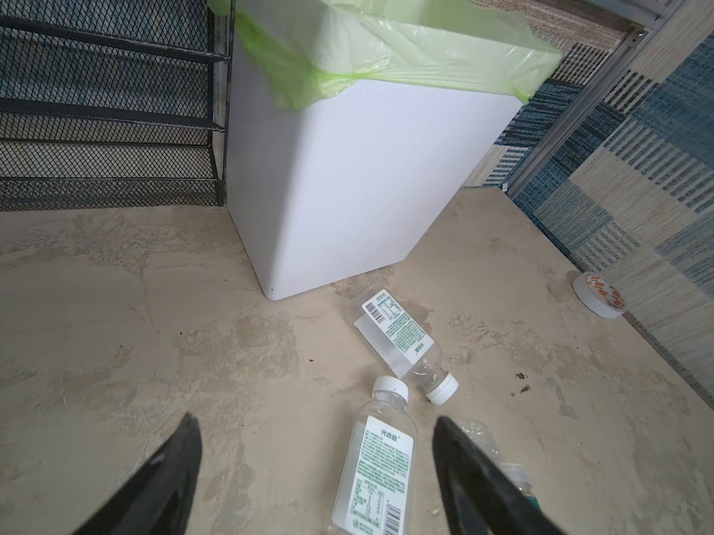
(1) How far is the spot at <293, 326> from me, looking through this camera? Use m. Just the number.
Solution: 0.394
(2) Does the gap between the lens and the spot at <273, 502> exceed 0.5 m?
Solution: no
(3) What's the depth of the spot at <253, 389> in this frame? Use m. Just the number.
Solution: 0.330
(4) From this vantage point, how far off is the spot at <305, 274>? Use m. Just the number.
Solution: 0.383
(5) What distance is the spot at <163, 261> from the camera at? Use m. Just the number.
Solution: 0.375
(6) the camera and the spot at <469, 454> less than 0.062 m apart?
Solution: no
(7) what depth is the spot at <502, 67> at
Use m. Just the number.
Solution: 0.277
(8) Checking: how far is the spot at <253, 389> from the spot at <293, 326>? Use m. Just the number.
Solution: 0.091
